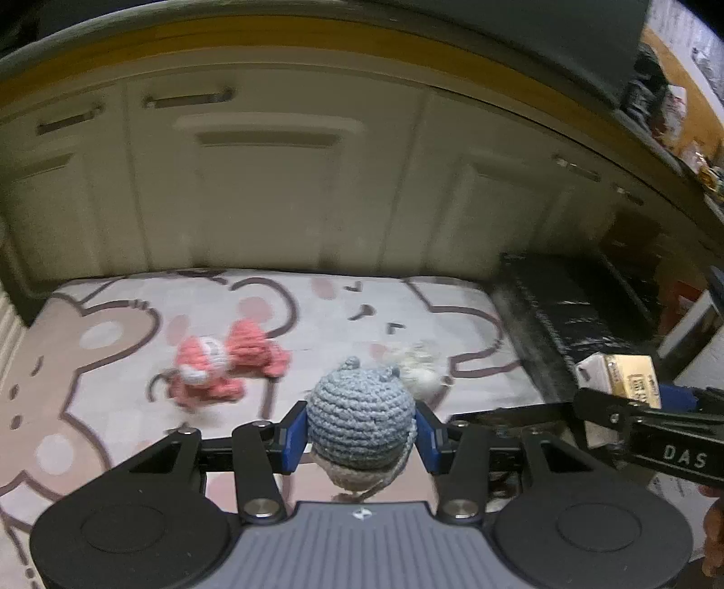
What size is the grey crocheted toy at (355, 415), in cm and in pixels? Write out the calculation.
Physical size ≈ 5.2 cm
Edges: (326, 374), (398, 473)
Apparent size = sqrt((398 - 326)^2 + (473 - 374)^2) = 122 px
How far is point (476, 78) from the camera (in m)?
0.284
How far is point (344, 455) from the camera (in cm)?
12.6
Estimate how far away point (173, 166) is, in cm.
32.9
